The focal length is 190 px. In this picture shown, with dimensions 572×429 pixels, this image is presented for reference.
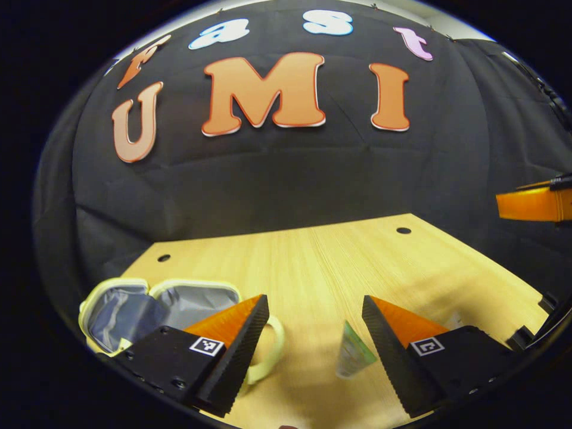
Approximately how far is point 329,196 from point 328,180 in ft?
0.213

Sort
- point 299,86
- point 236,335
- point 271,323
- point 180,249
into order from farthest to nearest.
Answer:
point 180,249 → point 299,86 → point 271,323 → point 236,335

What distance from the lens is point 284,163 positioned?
579 millimetres

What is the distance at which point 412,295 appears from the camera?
304 millimetres

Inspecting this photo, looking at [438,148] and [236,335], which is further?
[438,148]

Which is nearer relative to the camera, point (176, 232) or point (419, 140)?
point (419, 140)

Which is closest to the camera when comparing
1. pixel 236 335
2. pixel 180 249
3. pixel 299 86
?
pixel 236 335

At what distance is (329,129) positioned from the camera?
53.0 cm

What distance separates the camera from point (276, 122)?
1.663ft

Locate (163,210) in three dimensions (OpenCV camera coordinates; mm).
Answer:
(-492, -22, 647)

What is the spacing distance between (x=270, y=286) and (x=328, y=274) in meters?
0.149

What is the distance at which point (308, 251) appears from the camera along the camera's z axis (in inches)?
22.25

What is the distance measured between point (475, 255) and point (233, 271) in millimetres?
730

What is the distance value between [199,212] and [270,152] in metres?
0.354

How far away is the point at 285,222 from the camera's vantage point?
2.277ft

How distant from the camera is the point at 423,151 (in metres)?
0.574

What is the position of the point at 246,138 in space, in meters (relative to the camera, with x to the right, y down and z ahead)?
(-0.129, -0.263, 0.539)

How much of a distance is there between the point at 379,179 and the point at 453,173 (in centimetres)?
41.2

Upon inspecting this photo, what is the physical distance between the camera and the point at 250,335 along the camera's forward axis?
0.093m

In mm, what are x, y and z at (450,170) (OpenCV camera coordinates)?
(716, -236, 592)

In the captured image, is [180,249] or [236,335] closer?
[236,335]

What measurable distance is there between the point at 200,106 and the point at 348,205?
64.5cm

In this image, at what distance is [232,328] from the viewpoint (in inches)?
3.53
